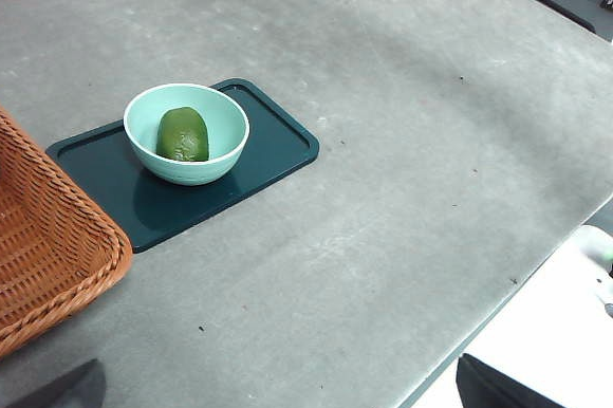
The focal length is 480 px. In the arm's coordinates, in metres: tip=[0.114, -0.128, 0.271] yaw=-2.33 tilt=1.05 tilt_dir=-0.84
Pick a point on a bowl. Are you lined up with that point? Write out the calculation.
Bowl: at (188, 173)
Where the gripper would land if it went straight down: below the picture
Offset right in the picture ~ -0.066 m
Offset up in the picture ~ 0.302 m
Picture right, in the arm's axes = (cos(yaw), sin(yaw)) = (cos(-2.33), sin(-2.33)) = (-0.688, -0.725)
Picture up, in the arm's axes = (-sin(yaw), cos(yaw)) = (0.725, -0.688)
Move = offset right * picture right + offset up * picture up = -0.066 * (-0.688, -0.725) + 0.302 * (0.725, -0.688) = (0.264, -0.160) m
Goal = tip + move = (0.114, -0.128) + (0.264, -0.160) = (0.378, -0.288) m
Length of the move = sqrt(0.264**2 + (-0.160)**2) = 0.309 m
Lined up (within 0.02 m)? 0.309 >= 0.02, so no
